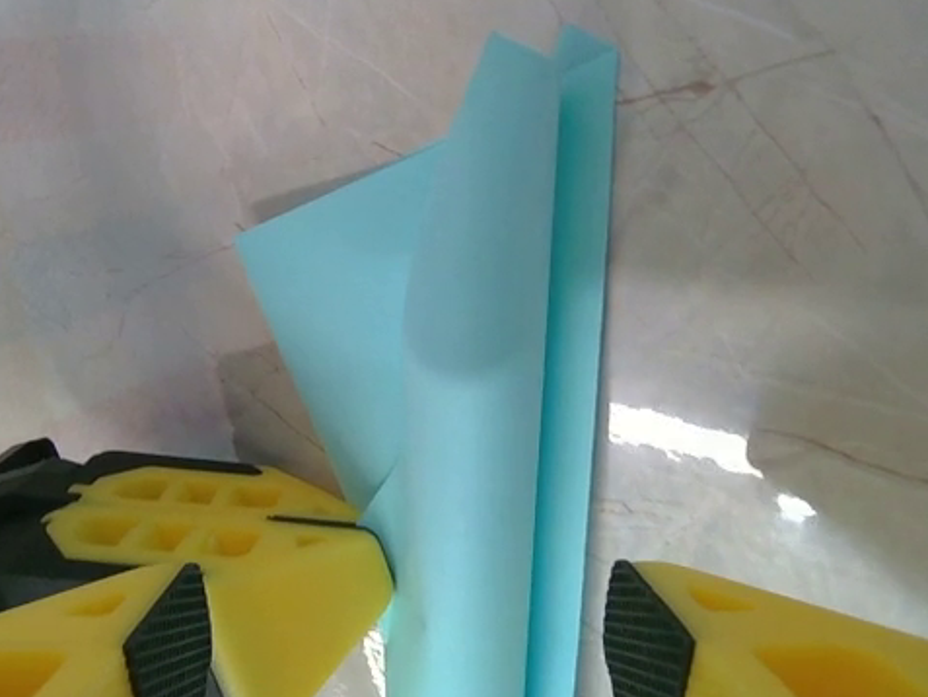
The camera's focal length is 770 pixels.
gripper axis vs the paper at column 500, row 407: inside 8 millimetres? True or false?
False

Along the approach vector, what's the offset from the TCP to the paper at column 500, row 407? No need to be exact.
2 centimetres

